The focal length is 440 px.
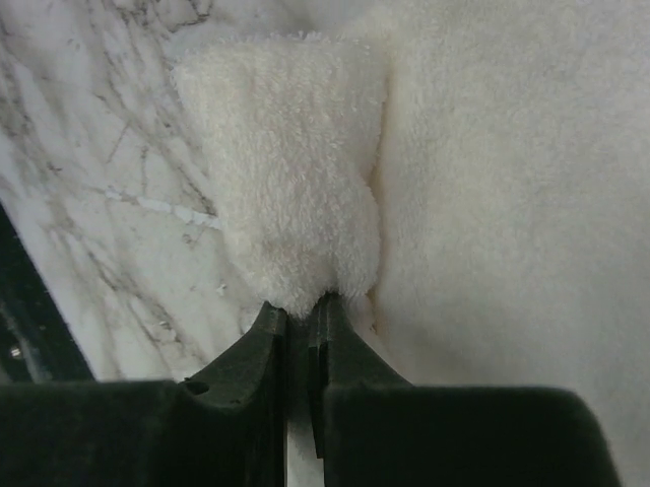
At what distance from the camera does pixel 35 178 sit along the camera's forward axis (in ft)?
0.918

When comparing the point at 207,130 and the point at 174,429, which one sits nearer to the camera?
the point at 174,429

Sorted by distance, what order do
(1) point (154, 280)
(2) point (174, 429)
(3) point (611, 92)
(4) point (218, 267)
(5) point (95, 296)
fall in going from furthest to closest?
(5) point (95, 296) → (1) point (154, 280) → (4) point (218, 267) → (3) point (611, 92) → (2) point (174, 429)

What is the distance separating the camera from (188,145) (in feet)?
0.665

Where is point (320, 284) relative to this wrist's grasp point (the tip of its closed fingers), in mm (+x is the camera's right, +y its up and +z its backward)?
(5, 7, 16)

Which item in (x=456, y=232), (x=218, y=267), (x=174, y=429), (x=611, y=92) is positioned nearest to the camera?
(x=174, y=429)

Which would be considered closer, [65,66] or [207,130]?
[207,130]

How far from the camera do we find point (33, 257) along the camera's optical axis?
304 millimetres

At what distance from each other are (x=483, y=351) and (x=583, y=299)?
3.7 cm

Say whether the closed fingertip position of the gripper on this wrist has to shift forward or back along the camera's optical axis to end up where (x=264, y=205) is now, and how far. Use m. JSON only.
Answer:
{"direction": "back", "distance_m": 0.021}

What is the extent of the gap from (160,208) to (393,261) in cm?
12.6

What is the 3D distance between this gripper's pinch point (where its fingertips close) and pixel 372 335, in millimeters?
30

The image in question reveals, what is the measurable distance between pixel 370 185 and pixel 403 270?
3.3 cm

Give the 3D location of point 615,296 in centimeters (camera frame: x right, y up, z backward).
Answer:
(8.5, -1.6, -12.7)

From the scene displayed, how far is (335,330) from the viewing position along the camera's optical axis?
0.105 m

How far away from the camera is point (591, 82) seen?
4.68 inches

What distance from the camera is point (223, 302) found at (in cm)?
21.3

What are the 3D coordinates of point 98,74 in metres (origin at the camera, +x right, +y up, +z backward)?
(-0.117, 0.087, -0.225)

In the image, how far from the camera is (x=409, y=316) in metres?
0.163

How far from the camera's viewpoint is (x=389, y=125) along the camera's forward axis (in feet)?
0.496

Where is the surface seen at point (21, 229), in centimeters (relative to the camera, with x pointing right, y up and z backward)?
(-21.0, 0.9, -30.4)

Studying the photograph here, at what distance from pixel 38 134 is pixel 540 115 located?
277 millimetres

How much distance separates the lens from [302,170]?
0.424ft

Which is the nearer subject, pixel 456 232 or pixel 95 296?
pixel 456 232

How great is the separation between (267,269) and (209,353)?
119 mm

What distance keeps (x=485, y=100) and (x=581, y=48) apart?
0.027 meters

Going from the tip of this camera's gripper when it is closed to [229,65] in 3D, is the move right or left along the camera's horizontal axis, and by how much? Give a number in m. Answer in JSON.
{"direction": "left", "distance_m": 0.022}
